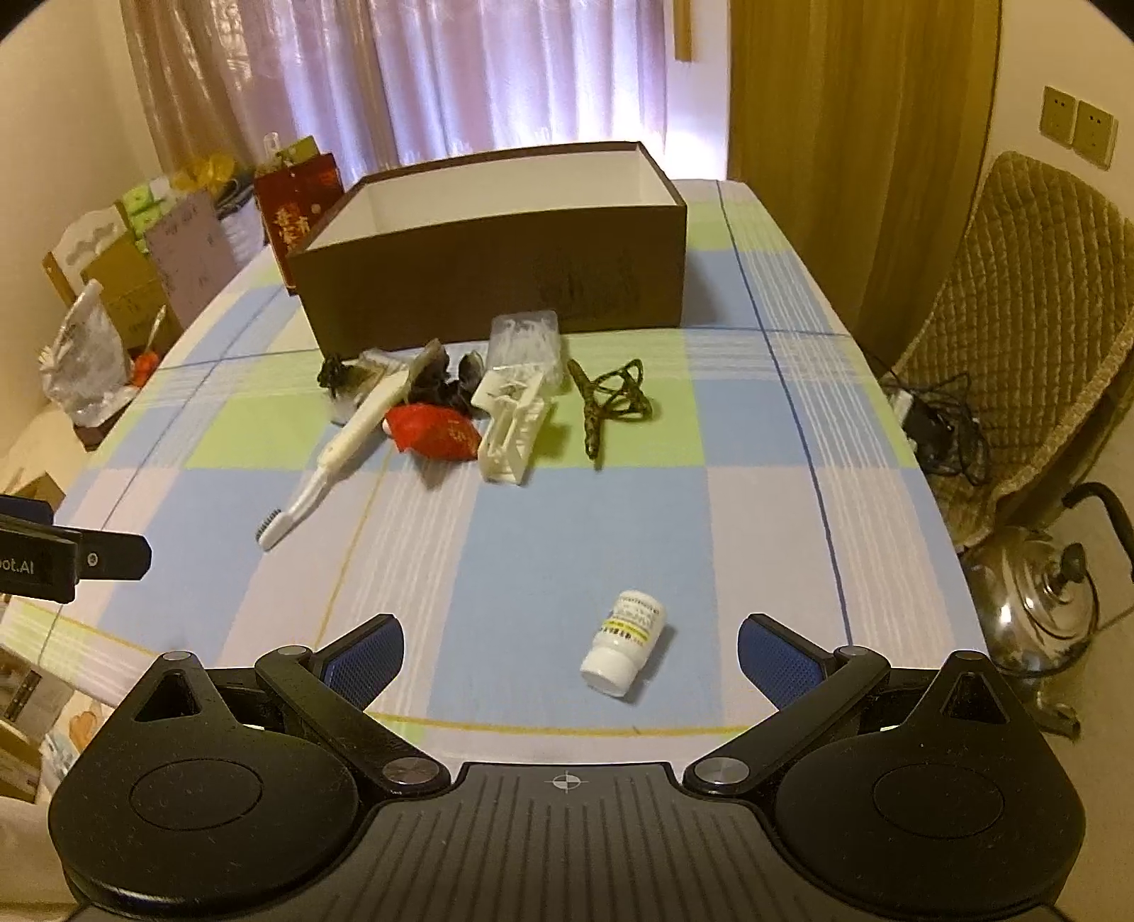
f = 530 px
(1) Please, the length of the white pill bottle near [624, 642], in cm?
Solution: about 5.1cm
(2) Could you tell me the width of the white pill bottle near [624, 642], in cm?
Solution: about 2.7cm
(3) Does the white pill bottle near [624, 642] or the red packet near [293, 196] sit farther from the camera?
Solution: the red packet
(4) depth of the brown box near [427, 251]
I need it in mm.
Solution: about 384mm
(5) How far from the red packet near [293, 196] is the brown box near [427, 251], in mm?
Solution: about 263mm
